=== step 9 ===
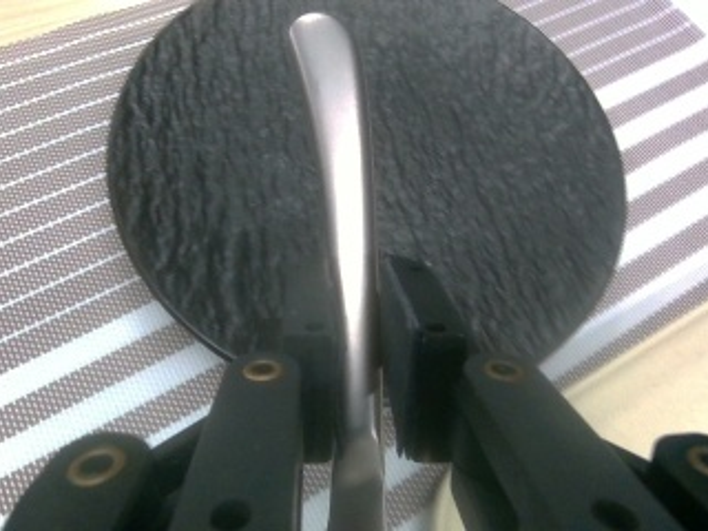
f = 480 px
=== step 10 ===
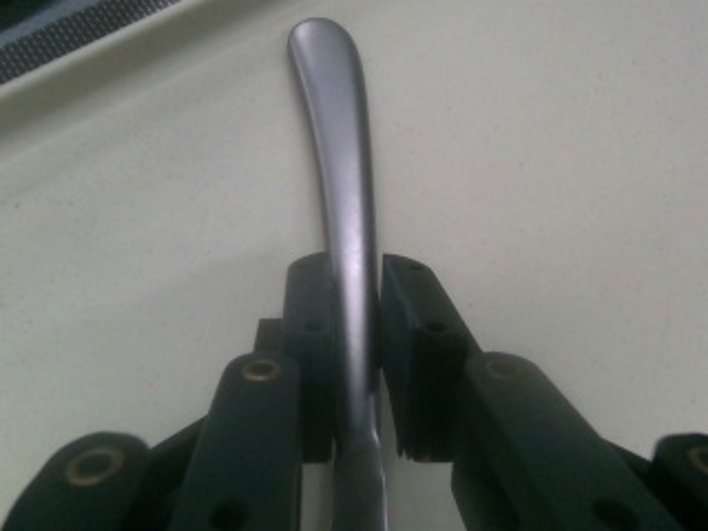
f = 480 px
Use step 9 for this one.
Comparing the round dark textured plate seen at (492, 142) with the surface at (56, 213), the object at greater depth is the round dark textured plate seen at (492, 142).
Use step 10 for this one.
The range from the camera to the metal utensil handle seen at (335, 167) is 10.7 centimeters.
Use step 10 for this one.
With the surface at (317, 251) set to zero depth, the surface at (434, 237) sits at 2.1 centimeters.
